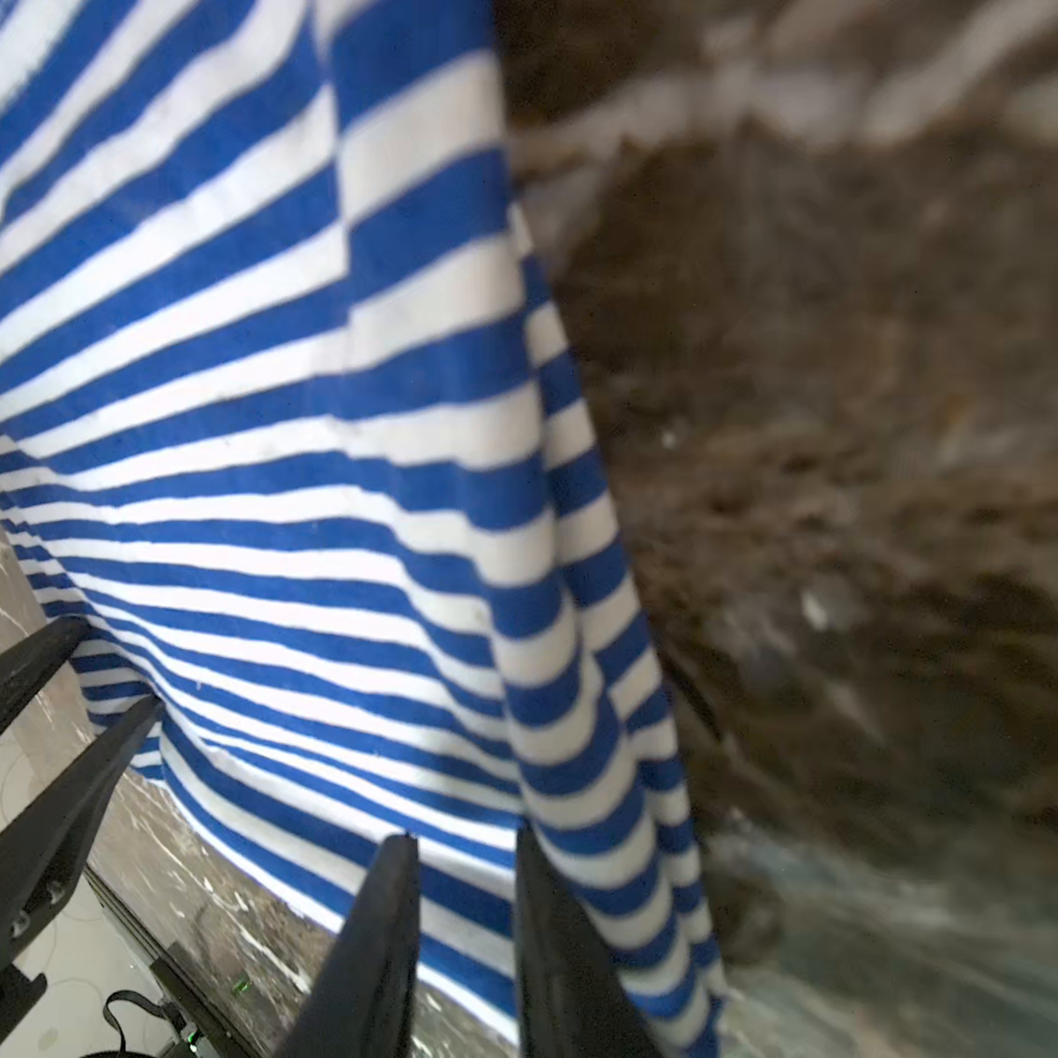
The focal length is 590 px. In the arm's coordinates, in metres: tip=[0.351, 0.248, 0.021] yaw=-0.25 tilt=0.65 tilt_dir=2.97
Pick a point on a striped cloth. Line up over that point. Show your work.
Striped cloth: at (160, 244)
Going straight down, the gripper lands at: (482, 847)
Gap right in the image ≈ -0.045 m
Gap up in the image ≈ 0.082 m
Image right, in the arm's axes = (cos(yaw), sin(yaw)) = (cos(-0.25), sin(-0.25)) = (0.969, -0.247)
Image up, in the arm's axes = (-sin(yaw), cos(yaw)) = (0.247, 0.969)
Move = gap right × image right + gap up × image up = -0.045 × (0.969, -0.247) + 0.082 × (0.247, 0.969) = (-0.023, 0.091) m
Target = tip + move = (0.351, 0.248) + (-0.023, 0.091) = (0.328, 0.339) m
Distance to move = √((-0.023)² + 0.091²) = 0.094 m
Lined up already (within 0.02 m)? 0.094 ≥ 0.02, so no
